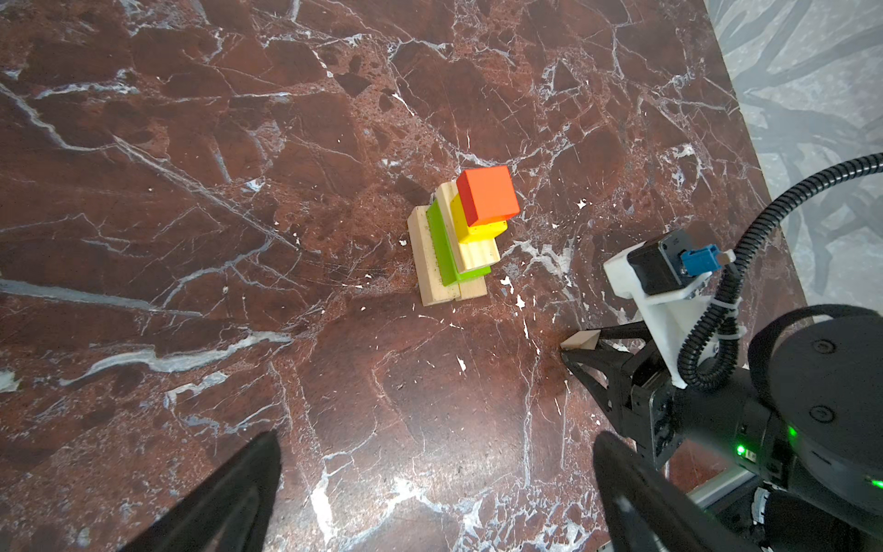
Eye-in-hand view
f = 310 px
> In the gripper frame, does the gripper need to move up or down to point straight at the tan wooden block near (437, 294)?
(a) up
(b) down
b
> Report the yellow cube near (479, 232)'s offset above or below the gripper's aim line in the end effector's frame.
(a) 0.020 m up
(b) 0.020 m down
a
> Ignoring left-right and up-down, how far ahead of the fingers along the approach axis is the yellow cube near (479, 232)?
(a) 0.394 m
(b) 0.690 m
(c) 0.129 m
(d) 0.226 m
c
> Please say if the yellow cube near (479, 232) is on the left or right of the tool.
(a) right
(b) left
a
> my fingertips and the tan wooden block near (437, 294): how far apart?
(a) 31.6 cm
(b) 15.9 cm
b
